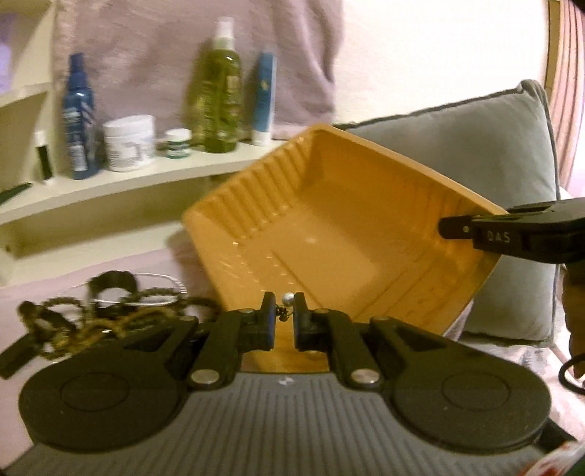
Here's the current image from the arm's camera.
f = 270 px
The camera is separated from point (339, 227) by 301 mm.
The camera is separated from point (514, 276) by 276 mm.
The camera is separated from point (432, 142) by 323 mm.
The camera is separated from point (82, 271) by 261 mm.
The camera is separated from point (469, 105) by 299 mm.
The camera is separated from point (383, 205) by 289 mm.
